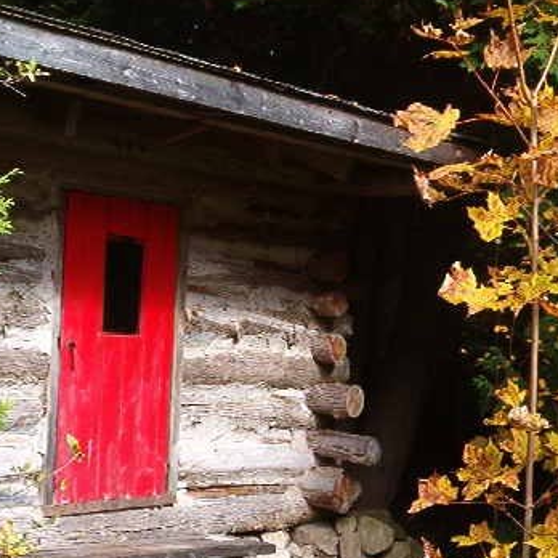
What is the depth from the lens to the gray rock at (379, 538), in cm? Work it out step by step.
Opposite edges: (373, 516), (373, 556)
Actual size across the line of sight ≈ 29.9 cm
Size in the image = 556 - 516 = 40 px
Focal length ≈ 930 px
Depth = focal length * actual size / size in the image = 930 * 29.9 / 40 = 695.2 cm
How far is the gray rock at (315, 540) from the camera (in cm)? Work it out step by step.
Opposite edges: (292, 532), (338, 550)
Actual size across the line of sight ≈ 35.4 cm
Size in the image = sqrt((338 - 292)^2 + (550 - 532)^2) = 49 px
Depth = focal length * actual size / size in the image = 930 * 35.4 / 49 = 671.9 cm
